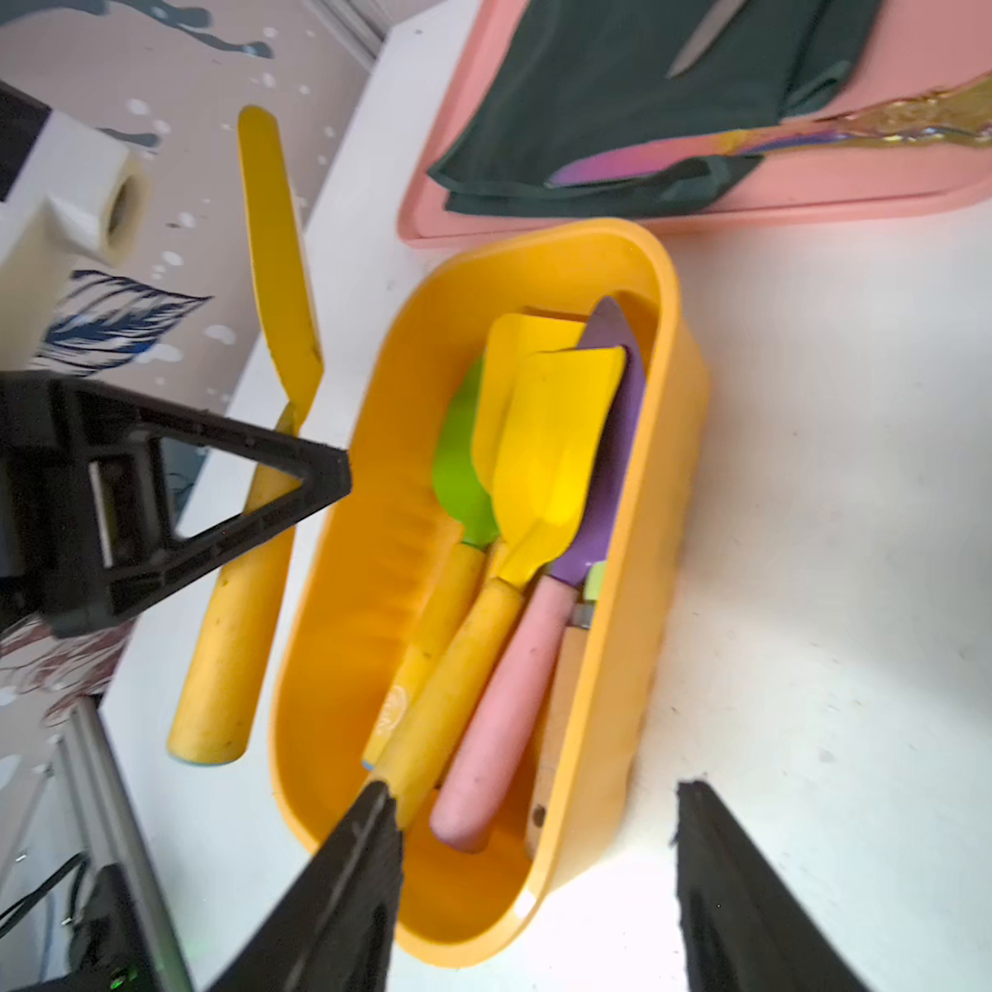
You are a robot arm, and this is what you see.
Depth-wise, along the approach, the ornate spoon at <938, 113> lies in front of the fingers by 18.3 centimeters.
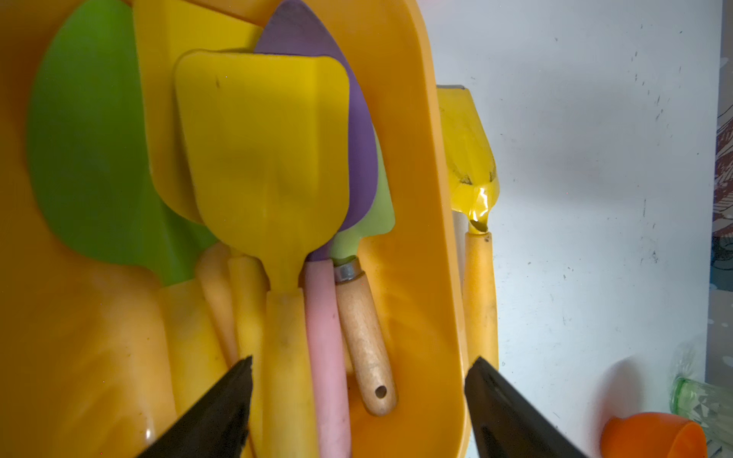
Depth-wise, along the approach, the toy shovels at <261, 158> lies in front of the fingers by 4.5 centimeters.
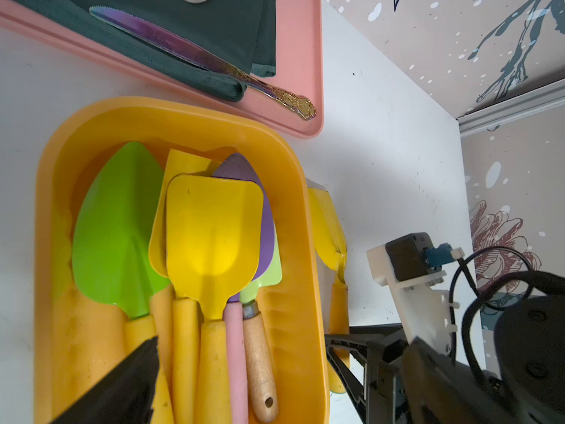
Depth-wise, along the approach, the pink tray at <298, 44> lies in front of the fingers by 30.6 centimeters.
